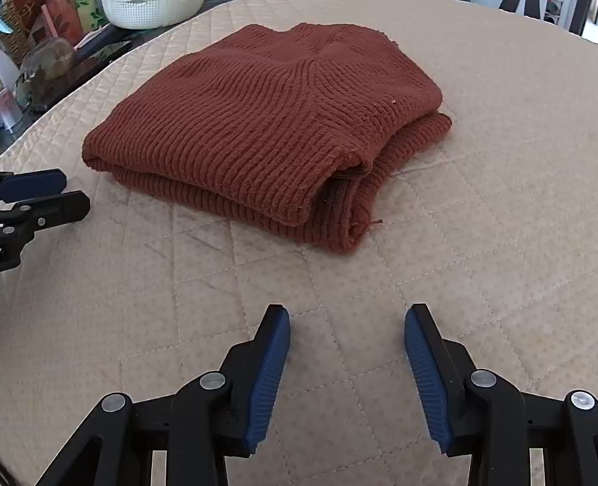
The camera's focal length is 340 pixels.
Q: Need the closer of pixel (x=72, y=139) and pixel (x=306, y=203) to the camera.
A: pixel (x=306, y=203)
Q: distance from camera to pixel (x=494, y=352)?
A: 11.0 centimeters
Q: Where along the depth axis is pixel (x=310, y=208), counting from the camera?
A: 13.0 centimeters
